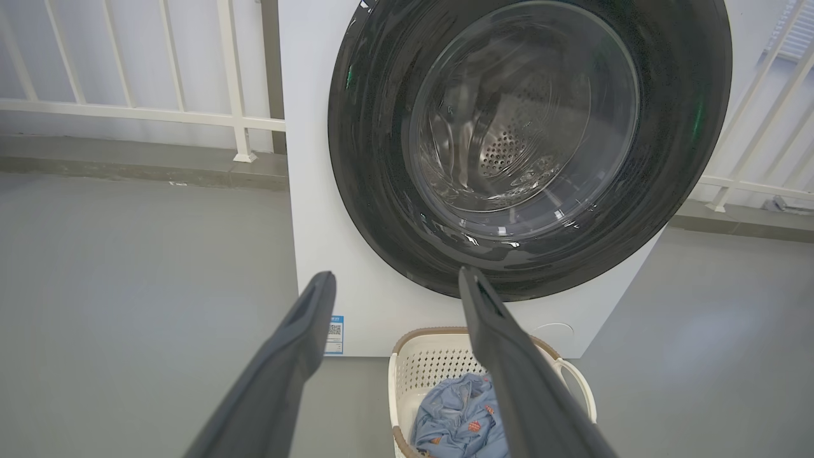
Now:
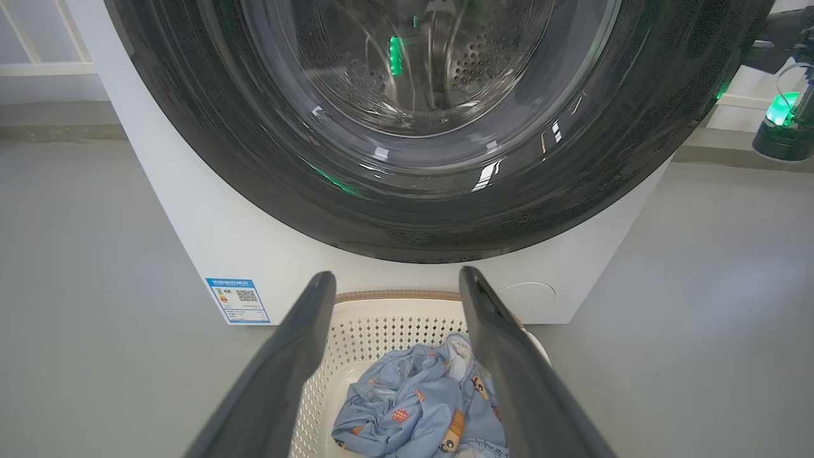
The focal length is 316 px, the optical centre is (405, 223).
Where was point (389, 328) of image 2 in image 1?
[448, 359]
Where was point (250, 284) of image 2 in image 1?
[341, 319]
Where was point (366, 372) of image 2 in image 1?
[426, 397]
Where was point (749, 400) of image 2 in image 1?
[720, 417]
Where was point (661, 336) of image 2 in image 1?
[648, 368]
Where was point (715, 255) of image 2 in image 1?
[681, 304]
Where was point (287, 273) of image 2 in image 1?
[372, 311]
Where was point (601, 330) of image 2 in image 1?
[604, 363]
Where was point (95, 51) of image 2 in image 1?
[293, 146]
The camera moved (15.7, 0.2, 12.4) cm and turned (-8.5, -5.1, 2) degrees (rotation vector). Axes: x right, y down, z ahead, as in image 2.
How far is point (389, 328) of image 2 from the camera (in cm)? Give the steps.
In image 1: (448, 359)
Lens distortion: small
With the camera's turn undone = (448, 359) rotated by (8.5, 5.1, -2) degrees = (478, 306)
Disparity in x = 478 - 389 = 89 px
Pixels from centre = 478 - 405 = 73 px
Depth = (focal length · move right - pixels from centre · move ahead) / disparity = (316 · 15.7 - 73 · 12.4) / 89 = (4961.2 - 905.2) / 89 = 4056 / 89 = 45.6 cm
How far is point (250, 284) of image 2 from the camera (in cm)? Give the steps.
In image 1: (341, 319)
Lens distortion: small
With the camera's turn undone = (341, 319) rotated by (8.5, 5.1, -2) degrees = (374, 270)
Disparity in x = 374 - 250 = 124 px
Pixels from centre = 374 - 405 = -31 px
Depth = (focal length · move right - pixels from centre · move ahead) / disparity = (316 · 15.7 - (-31) · 12.4) / 124 = (4961.2 - (-384.4)) / 124 = 5345.6 / 124 = 43.1 cm
